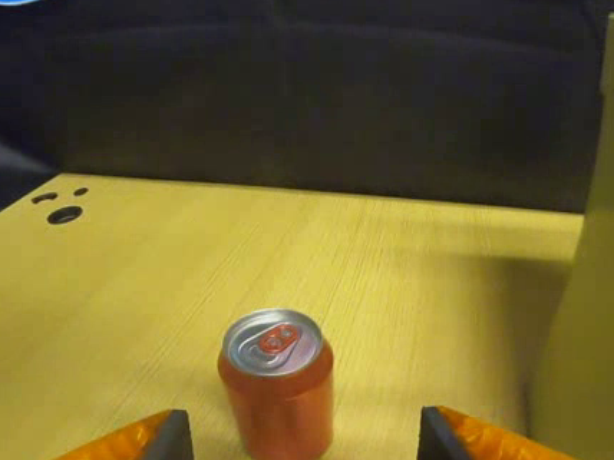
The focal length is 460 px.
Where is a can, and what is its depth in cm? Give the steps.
Location: (276, 387)
Endpoints: (225, 388), (332, 388)
Span in the image = 332 - 225 = 107 px
Actual span ~ 5.7 cm
Distance from the camera = focal length * actual span / span in the image = 460 * 5.7 / 107 = 24.5 cm
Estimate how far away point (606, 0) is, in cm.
31.3
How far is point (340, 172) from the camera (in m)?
0.58
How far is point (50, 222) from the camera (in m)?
0.61
